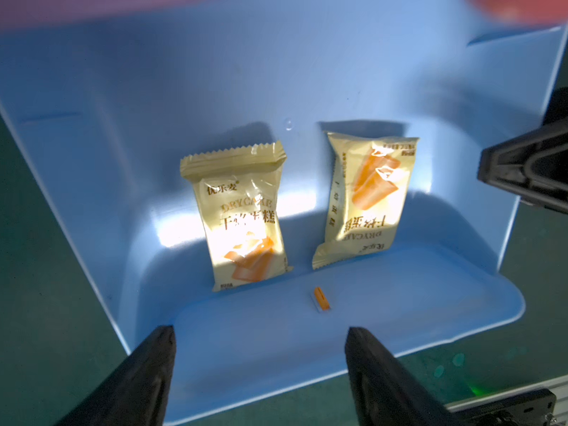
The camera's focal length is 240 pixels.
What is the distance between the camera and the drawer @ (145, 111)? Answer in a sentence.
From the lens, the drawer @ (145, 111) is about 5.3 inches away.

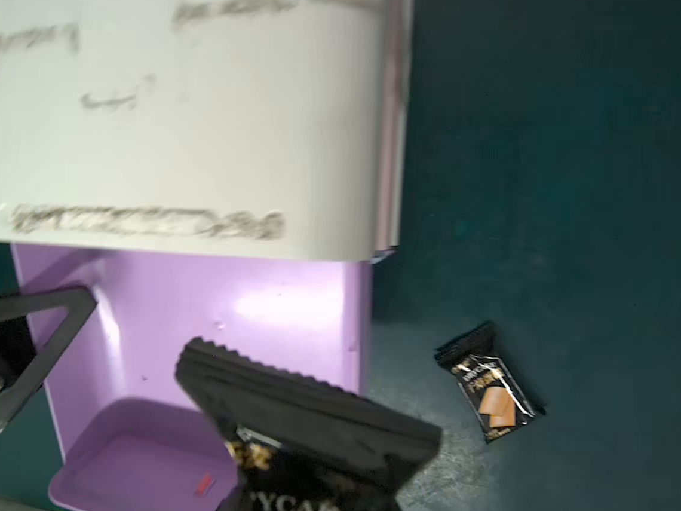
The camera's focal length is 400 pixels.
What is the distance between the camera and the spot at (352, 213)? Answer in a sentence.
From the lens, the spot at (352, 213) is about 6.1 inches away.

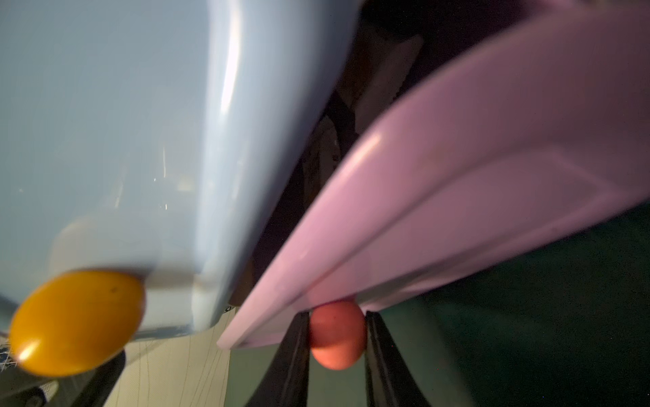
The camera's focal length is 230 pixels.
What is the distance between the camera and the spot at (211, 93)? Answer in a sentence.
From the lens, the spot at (211, 93) is about 1.6 inches away.

